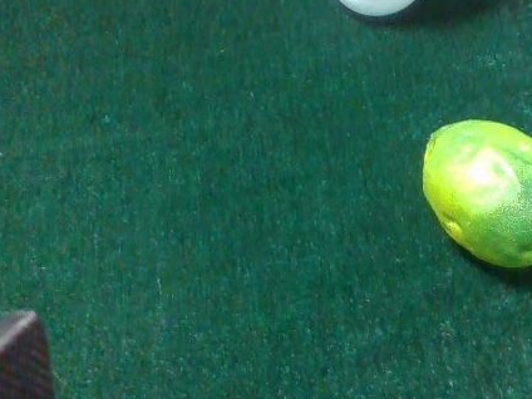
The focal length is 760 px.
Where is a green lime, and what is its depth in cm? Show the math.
Location: (501, 196)
Opposite edges: (500, 123), (500, 265)
Apparent size = 265 - 123 = 142 px
True size: about 6.9 cm
Distance = focal length * true size / apparent size = 760 * 6.9 / 142 = 36.9 cm
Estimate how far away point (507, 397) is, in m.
0.360
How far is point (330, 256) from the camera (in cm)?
40.3
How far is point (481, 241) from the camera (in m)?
0.366
